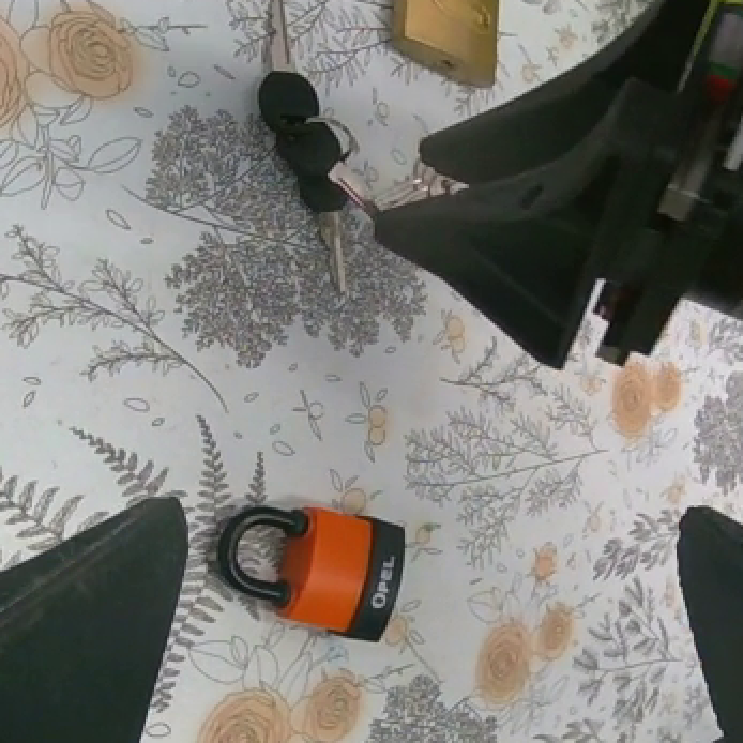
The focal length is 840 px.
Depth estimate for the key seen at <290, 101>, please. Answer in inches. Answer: around 11.8 in
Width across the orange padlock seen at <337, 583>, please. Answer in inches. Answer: around 1.6 in
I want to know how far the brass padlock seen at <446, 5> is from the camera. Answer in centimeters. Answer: around 35.0 cm
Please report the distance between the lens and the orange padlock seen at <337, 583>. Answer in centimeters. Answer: around 30.5 cm
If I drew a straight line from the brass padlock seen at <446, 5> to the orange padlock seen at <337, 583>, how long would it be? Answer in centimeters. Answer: around 24.1 cm
